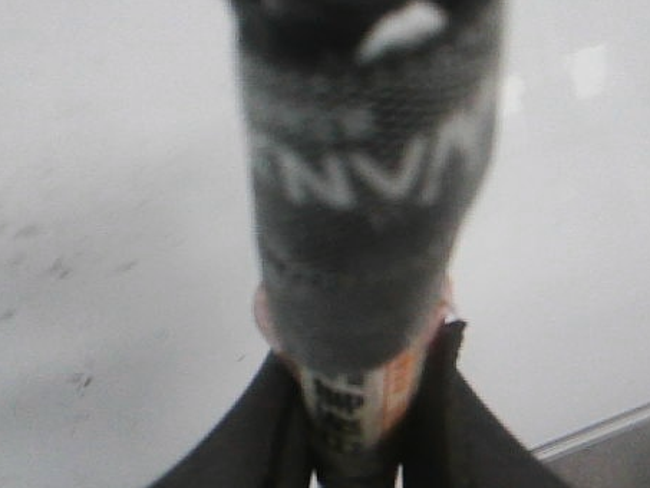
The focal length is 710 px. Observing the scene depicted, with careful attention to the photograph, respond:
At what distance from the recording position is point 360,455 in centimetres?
9.9

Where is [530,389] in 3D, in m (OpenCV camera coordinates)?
(0.084, 0.060, 0.287)

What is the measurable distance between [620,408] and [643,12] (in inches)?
6.82

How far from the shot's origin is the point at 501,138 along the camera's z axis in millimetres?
216

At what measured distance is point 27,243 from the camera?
207 millimetres

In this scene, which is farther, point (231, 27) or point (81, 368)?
point (81, 368)

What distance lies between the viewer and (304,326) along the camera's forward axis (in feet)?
0.226

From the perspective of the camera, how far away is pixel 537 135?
21.6 cm

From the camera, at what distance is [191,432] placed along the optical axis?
0.275 m

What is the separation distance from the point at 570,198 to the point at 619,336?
0.246 feet

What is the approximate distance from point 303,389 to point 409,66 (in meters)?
0.054

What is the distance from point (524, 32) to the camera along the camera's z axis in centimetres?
20.3

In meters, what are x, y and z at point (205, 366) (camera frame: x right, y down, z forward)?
(-0.042, 0.044, 0.254)

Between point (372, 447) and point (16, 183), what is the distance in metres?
0.138

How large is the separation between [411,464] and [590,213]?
0.161 meters

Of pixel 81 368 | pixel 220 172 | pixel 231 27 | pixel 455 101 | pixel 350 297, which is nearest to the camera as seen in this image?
pixel 350 297

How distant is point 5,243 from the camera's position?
205mm

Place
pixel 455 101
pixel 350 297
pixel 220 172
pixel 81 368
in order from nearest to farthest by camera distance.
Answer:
pixel 350 297 → pixel 455 101 → pixel 220 172 → pixel 81 368

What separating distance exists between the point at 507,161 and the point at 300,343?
16.0 centimetres

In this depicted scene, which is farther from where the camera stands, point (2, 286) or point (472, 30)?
point (2, 286)

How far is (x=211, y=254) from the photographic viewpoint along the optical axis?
22.2 centimetres

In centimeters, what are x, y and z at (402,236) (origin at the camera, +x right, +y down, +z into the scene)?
(0.6, -0.1, 5.7)

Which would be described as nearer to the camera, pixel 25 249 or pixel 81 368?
pixel 25 249
